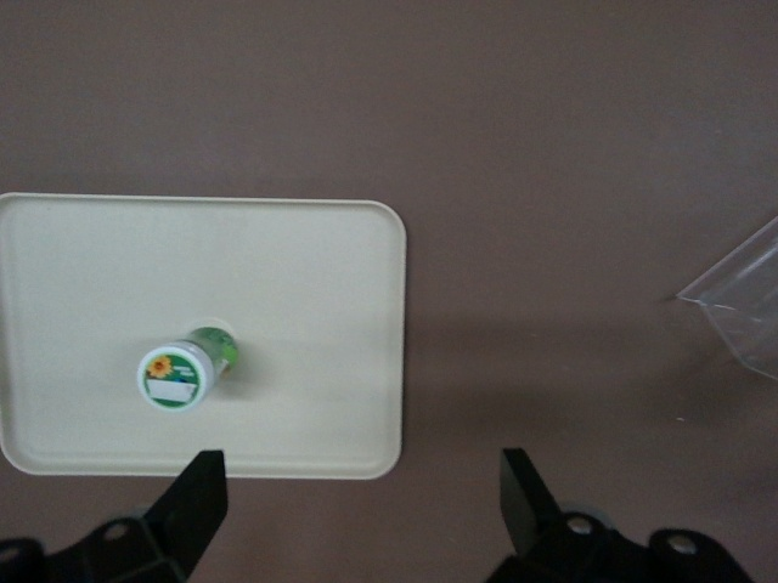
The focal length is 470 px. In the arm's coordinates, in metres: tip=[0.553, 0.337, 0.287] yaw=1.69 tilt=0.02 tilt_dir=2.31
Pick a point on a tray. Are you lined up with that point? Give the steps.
Tray: at (110, 278)
Spot straight below the gripper: (381, 312)
Offset right in the picture ≈ -0.253 m
Offset up in the picture ≈ 0.037 m
Picture right, in the arm's axes = (cos(yaw), sin(yaw)) = (cos(1.69), sin(1.69)) = (-0.119, 0.993)
Picture up, in the arm's axes = (-sin(yaw), cos(yaw)) = (-0.993, -0.119)
Move = offset right * picture right + offset up * picture up = -0.253 * (-0.119, 0.993) + 0.037 * (-0.993, -0.119) = (-0.007, -0.256) m
Target = tip + move = (0.553, 0.337) + (-0.007, -0.256) = (0.546, 0.081) m
Length of the move = sqrt((-0.007)^2 + (-0.256)^2) = 0.256 m
Lined up (within 0.02 m)? 0.256 >= 0.02, so no
